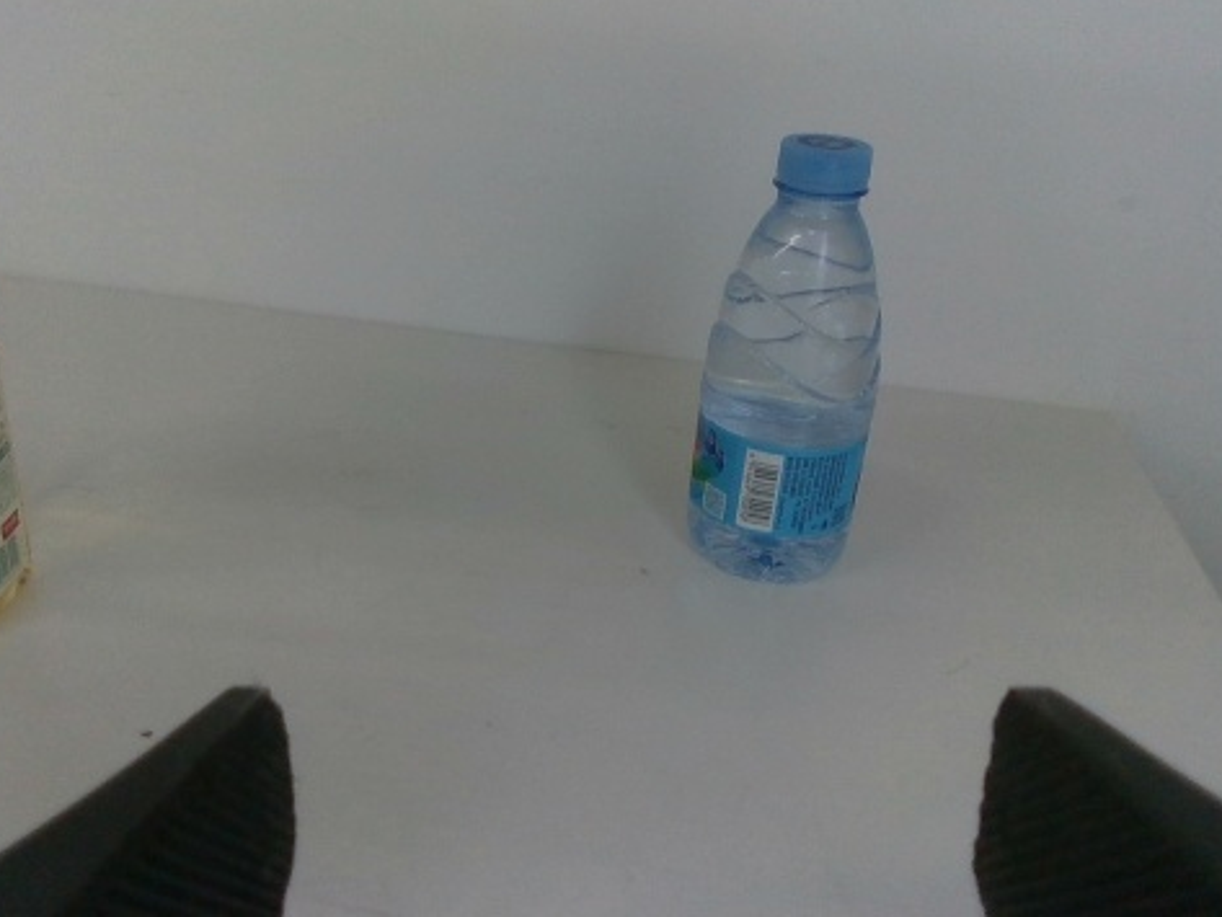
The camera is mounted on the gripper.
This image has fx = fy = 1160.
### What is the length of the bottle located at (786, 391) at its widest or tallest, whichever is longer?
Approx. 0.169 m.

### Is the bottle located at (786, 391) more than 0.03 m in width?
Yep.

